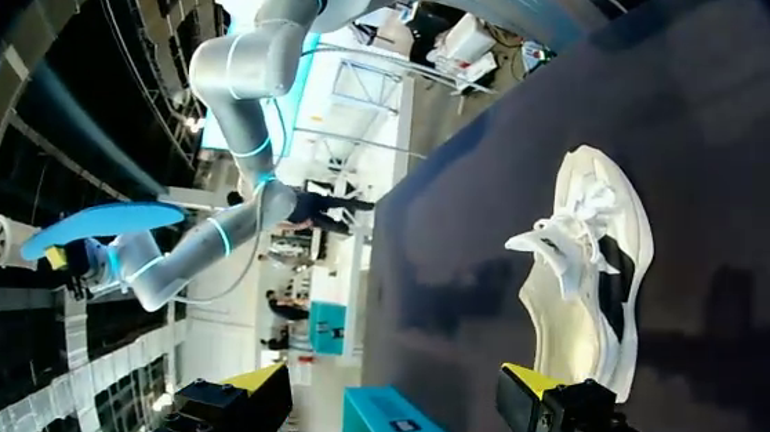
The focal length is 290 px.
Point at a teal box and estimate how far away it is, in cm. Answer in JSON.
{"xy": [326, 316], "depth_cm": 160.0}
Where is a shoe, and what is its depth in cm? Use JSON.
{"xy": [594, 247], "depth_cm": 20.6}
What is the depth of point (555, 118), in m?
0.351
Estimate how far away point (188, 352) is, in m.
5.450
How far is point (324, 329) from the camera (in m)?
1.568
